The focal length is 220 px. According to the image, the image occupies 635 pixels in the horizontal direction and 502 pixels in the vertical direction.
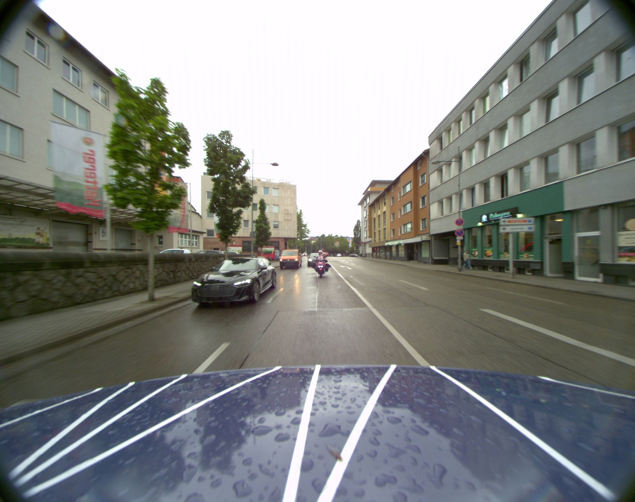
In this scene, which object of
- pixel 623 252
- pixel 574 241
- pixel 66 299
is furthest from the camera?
pixel 574 241

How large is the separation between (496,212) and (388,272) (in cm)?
860

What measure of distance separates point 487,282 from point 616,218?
216 inches

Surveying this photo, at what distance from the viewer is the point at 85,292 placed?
22.4 feet

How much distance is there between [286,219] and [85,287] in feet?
128

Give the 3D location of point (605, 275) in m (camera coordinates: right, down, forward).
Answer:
(12.72, 0.95, 9.89)

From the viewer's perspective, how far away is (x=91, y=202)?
7986 millimetres

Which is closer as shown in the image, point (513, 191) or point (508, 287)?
point (508, 287)

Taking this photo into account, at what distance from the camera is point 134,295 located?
28.3ft

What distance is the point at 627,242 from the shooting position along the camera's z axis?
30.5 feet

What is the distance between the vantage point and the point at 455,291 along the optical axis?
29.6 feet

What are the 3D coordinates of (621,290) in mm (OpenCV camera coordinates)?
(12406, 1510, 9151)

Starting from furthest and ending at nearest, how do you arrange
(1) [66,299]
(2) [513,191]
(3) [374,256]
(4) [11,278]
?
(3) [374,256] → (2) [513,191] → (1) [66,299] → (4) [11,278]

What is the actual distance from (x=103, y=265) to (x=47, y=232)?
51.1 feet

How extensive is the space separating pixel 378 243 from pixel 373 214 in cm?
1025

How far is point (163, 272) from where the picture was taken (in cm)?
1023

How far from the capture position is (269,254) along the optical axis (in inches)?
1590

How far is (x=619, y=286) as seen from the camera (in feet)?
31.2

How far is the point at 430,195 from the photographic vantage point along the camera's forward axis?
82.2 feet

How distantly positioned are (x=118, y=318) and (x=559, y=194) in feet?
63.1

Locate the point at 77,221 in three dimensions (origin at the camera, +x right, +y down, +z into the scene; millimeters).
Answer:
(-19799, -2583, 18257)

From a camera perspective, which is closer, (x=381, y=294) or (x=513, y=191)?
(x=381, y=294)
